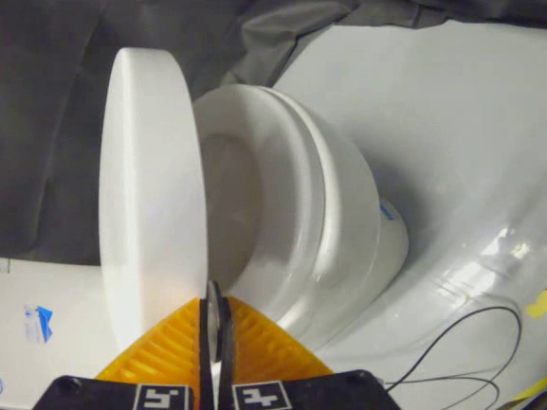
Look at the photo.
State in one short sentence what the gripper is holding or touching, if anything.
The gripper seems to be touching the raised white lid.
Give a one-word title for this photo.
Toilet
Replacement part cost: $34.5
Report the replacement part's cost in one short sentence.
The replacement part costs $34.5.
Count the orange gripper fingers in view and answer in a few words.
Two orange fingers
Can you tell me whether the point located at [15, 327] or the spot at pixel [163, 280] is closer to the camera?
the spot at pixel [163, 280]
